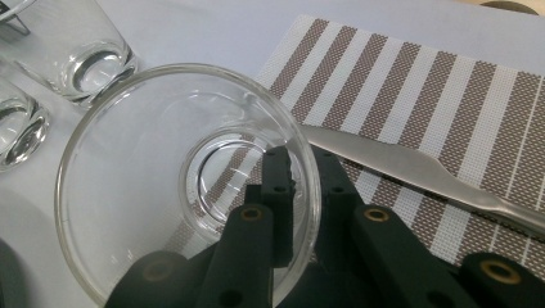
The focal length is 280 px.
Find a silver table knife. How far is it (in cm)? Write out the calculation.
Location: (418, 170)
Endpoints: (420, 188), (433, 158)
Size in pixels = sqrt((433 - 420)**2 + (188 - 158)**2) = 33 px
True size ~ 1.9 cm
Depth = focal length * true size / size in pixels = 280 * 1.9 / 33 = 16.1 cm
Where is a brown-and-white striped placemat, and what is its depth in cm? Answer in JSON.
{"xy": [411, 84], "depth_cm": 17.7}
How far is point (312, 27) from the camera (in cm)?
21.3
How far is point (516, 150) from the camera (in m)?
0.148
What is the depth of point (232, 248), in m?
0.060
